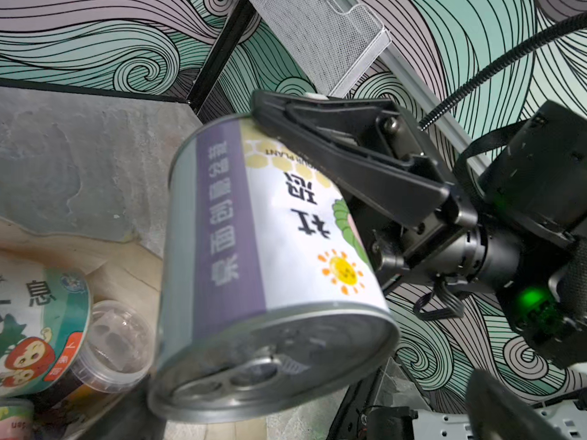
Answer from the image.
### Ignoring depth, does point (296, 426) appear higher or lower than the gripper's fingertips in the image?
lower

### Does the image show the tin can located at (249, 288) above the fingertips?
yes

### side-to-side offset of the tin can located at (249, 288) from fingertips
left: 1.6 cm

